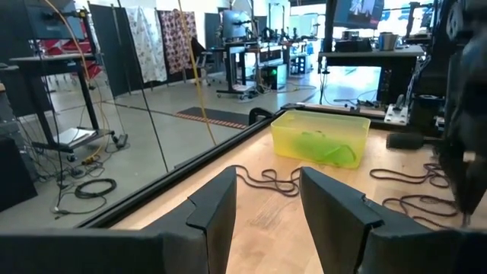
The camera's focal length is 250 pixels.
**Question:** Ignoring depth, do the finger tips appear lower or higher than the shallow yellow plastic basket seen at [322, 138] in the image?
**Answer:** The finger tips are lower in the image.

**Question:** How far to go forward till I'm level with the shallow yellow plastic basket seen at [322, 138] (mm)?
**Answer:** About 342 mm, forward only.

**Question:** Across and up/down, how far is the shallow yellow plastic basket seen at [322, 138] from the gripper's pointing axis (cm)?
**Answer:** Move 13.3 cm right and 10.1 cm down.

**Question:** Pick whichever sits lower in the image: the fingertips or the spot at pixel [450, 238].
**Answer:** In the image, the spot at pixel [450, 238] appears lower than the fingertips.

